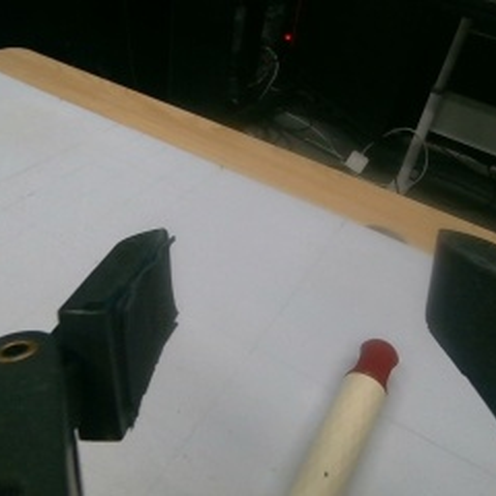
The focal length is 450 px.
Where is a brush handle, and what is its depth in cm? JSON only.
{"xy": [325, 470], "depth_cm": 19.2}
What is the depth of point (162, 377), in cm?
24.0
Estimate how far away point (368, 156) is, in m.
1.758
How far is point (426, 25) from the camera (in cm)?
144.3
